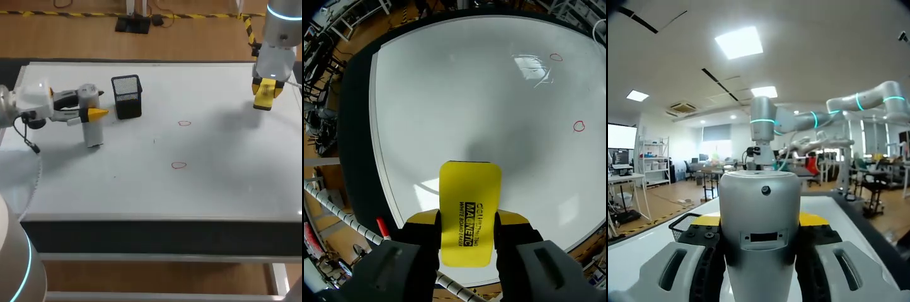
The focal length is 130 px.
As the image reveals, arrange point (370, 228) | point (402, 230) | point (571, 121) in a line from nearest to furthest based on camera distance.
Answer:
1. point (402, 230)
2. point (571, 121)
3. point (370, 228)

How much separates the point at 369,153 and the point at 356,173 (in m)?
0.06

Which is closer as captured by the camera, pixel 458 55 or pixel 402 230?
pixel 402 230

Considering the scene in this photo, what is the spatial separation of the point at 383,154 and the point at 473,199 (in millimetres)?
172

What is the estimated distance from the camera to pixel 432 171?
0.610 ft

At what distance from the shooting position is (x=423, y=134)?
0.19 m

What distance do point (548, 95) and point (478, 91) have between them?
0.12 meters

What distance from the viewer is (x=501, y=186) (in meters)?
0.17

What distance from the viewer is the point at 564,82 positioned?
161 millimetres

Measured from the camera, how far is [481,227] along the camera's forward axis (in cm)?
8.9

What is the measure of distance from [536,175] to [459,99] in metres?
0.16

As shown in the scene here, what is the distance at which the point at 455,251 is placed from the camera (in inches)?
3.47

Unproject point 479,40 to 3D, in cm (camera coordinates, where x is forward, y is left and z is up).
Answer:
(18.3, -4.0, 21.0)

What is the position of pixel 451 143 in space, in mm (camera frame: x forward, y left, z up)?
(183, 4, 10)

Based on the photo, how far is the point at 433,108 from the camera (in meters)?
0.19

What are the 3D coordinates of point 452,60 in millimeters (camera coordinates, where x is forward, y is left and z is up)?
(188, 7, 153)

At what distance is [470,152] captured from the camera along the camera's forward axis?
180 millimetres

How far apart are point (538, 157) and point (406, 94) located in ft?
0.75

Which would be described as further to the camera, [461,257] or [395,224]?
[395,224]

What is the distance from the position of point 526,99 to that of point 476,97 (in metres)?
0.08

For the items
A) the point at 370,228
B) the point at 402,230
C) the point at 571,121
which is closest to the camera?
the point at 402,230

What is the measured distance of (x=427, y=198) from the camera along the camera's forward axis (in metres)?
0.19
